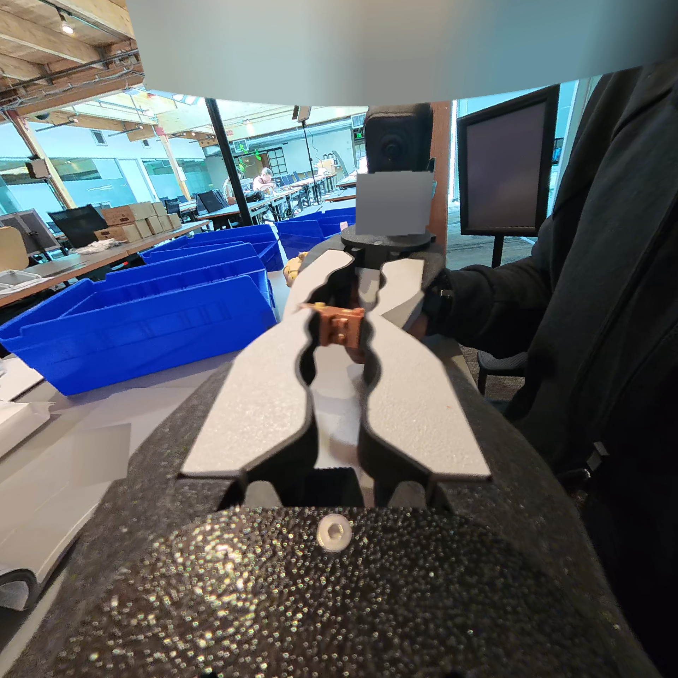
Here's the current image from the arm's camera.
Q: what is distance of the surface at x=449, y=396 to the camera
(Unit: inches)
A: 3.2 inches.
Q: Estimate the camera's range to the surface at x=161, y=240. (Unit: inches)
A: 91.9 inches.
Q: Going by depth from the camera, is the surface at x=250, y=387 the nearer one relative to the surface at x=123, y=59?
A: Yep.
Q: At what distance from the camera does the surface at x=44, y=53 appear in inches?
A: 162.7 inches.
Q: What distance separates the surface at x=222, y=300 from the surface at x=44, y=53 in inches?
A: 273.5 inches.
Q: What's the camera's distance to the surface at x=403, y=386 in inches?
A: 3.4 inches.
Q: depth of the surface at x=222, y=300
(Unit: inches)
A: 13.7 inches.
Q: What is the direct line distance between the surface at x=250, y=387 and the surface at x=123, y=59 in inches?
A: 271.8 inches.
